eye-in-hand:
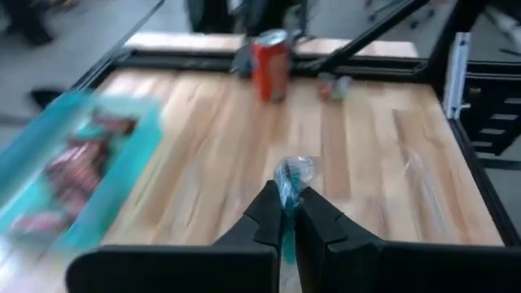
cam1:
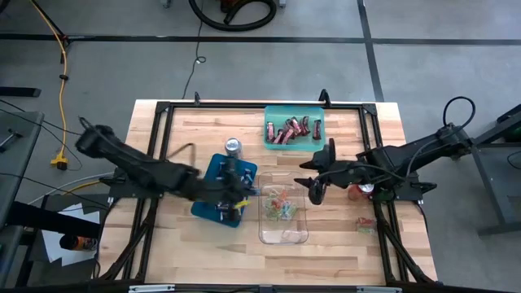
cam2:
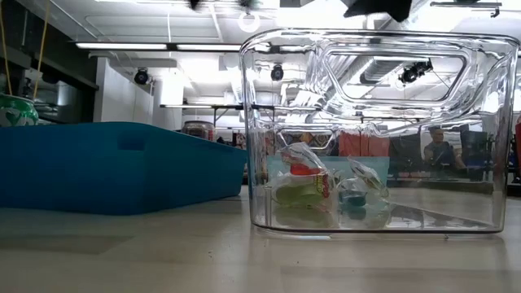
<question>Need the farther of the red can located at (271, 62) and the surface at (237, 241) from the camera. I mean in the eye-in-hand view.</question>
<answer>The red can located at (271, 62).</answer>
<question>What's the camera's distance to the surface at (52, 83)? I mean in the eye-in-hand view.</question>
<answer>Approximately 220.7 cm.</answer>
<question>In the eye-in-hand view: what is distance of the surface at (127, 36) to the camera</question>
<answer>Approximately 270.3 cm.</answer>
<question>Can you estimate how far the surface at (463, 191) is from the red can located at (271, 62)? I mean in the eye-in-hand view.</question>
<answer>Approximately 36.1 cm.</answer>
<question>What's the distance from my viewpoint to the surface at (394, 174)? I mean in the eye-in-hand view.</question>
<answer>Approximately 40.7 cm.</answer>
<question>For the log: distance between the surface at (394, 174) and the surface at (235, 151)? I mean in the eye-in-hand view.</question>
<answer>Approximately 25.7 cm.</answer>
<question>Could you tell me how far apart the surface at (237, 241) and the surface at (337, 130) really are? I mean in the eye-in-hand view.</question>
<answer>Approximately 44.1 cm.</answer>
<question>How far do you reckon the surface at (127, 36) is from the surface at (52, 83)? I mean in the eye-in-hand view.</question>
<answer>Approximately 87.4 cm.</answer>
